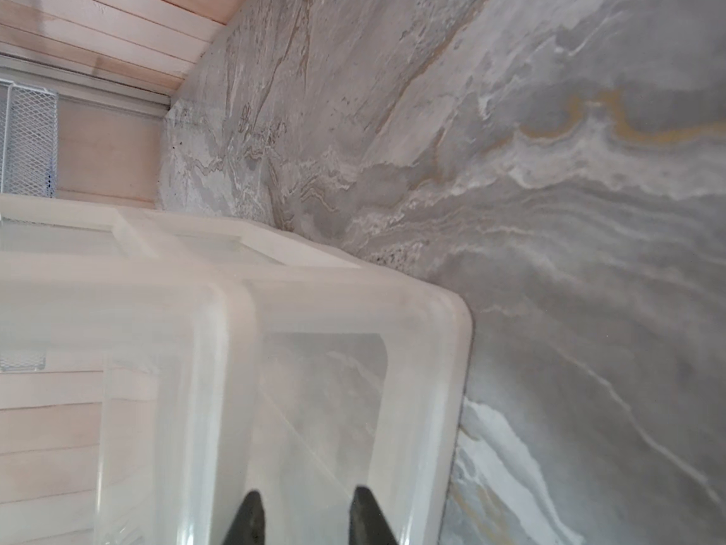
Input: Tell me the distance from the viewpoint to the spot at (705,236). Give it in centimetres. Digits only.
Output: 8.5
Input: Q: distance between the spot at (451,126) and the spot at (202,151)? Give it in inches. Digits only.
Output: 13.5
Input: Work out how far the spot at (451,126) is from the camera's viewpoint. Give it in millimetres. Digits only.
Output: 136
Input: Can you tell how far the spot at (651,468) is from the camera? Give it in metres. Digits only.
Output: 0.091
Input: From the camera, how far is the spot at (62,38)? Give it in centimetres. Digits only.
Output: 43.9
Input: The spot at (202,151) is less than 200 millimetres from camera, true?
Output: no
